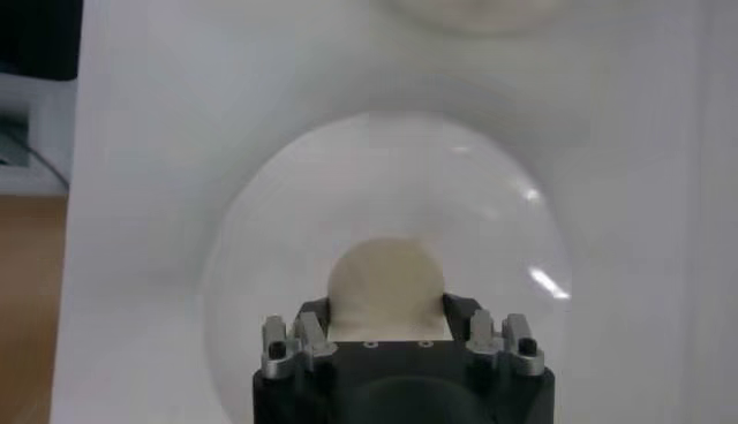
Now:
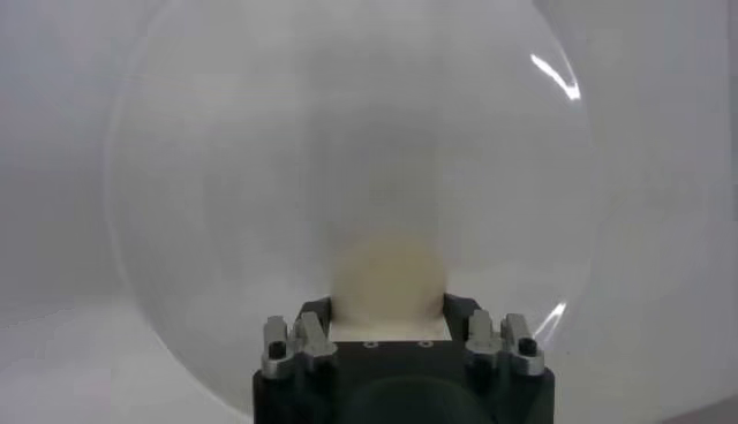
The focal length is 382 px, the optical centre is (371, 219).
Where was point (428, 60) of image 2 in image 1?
[449, 208]
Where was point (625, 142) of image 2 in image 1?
[598, 284]
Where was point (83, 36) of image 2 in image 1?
[206, 165]
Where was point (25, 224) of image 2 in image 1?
[138, 293]
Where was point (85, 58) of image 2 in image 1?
[204, 180]
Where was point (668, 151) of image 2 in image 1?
[634, 295]
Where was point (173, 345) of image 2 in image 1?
[222, 399]
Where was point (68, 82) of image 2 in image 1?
[189, 196]
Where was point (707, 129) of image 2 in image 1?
[669, 281]
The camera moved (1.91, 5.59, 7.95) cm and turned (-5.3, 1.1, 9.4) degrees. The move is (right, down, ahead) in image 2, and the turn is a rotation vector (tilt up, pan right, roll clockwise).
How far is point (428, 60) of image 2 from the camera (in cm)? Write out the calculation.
Same point in image 1: (449, 208)
Lens distortion: small
With the camera's turn undone = (449, 208) rotated by (5.3, -1.1, -9.4) degrees = (436, 161)
Disparity in y = 161 - 60 = 101 px
Pixels from centre = 161 - 219 = -58 px
Depth = (focal length * move down - pixels from centre * move ahead) / disparity = (382 * 5.59 - (-58) * 7.95) / 101 = (2135.38 - (-461.1)) / 101 = 2596.48 / 101 = 25.7 cm
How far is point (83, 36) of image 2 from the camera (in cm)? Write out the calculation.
Same point in image 1: (206, 165)
Lens distortion: small
With the camera's turn undone = (206, 165) rotated by (5.3, -1.1, -9.4) degrees = (185, 157)
Disparity in y = 157 - 36 = 121 px
Pixels from centre = 157 - 219 = -62 px
Depth = (focal length * move down - pixels from centre * move ahead) / disparity = (382 * 5.59 - (-62) * 7.95) / 121 = (2135.38 - (-492.9)) / 121 = 2628.28 / 121 = 21.7 cm
